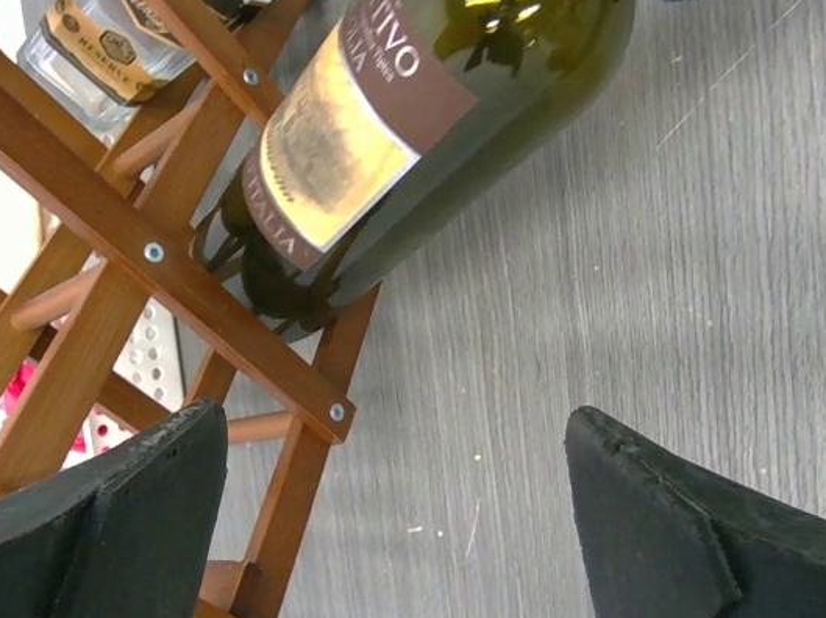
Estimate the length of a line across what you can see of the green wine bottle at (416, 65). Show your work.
True span ≈ 6.8 cm
Edge pixels: (354, 0), (513, 166)
Span in pixels = √((513 - 354)² + (166 - 0)²) = 230 px
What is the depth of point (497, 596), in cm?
36.3
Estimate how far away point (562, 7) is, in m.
0.17
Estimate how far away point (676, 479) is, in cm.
9.8
